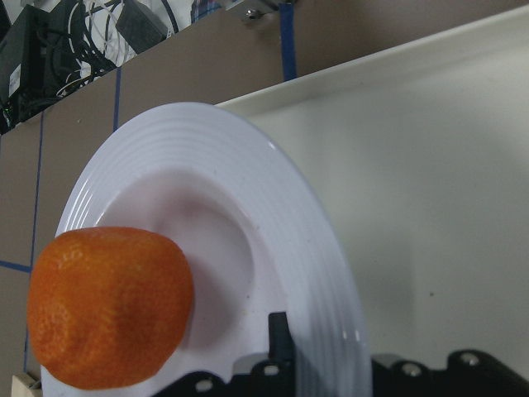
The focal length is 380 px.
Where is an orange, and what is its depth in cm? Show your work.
Position in the image: (111, 297)
Edges: (27, 308), (190, 308)
Apparent size = 190 − 27 = 163 px
Actual size ≈ 7.0 cm
Depth = focal length × actual size / apparent size = 380 × 7.0 / 163 = 16.3 cm
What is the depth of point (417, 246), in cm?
18.1
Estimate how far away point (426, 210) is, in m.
0.180
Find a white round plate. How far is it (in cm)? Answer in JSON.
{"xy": [188, 173], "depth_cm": 15.6}
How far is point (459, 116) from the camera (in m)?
0.173
